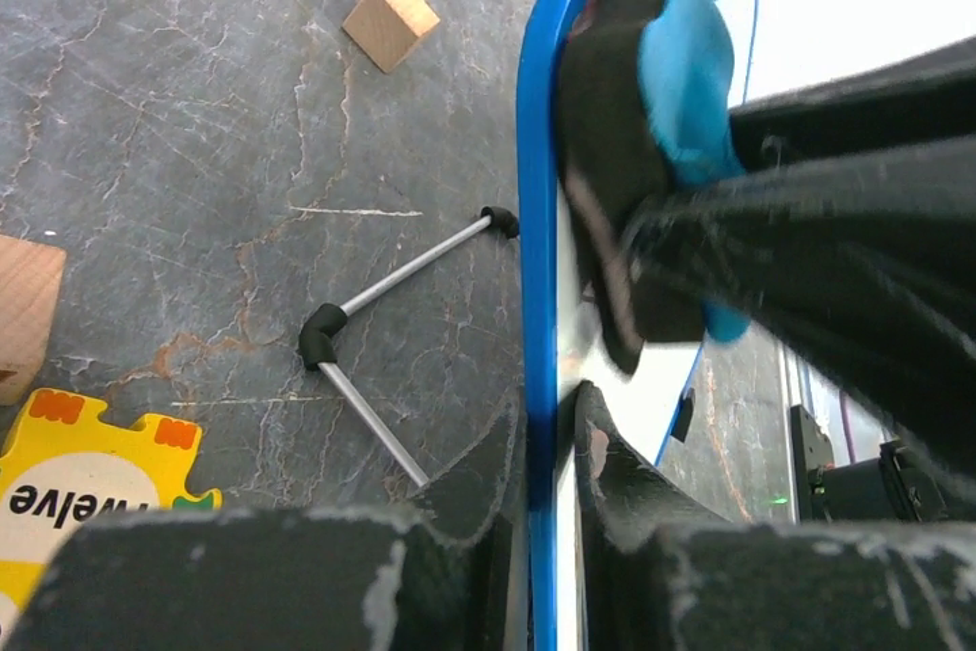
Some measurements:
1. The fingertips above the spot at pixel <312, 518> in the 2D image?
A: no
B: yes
B
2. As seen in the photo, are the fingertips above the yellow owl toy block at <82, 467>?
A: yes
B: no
A
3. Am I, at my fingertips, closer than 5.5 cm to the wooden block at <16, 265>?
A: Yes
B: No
B
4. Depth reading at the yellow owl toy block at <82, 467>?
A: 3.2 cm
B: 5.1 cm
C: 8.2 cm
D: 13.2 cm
D
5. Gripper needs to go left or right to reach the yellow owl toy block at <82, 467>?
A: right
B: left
B
